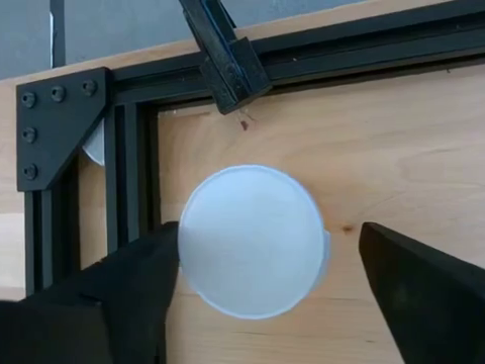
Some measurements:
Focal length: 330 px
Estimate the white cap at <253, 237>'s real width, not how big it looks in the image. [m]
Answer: 0.044
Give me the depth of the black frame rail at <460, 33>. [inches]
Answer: 5.1
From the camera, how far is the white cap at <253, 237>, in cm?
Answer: 9.4
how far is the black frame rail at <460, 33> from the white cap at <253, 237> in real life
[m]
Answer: 0.118
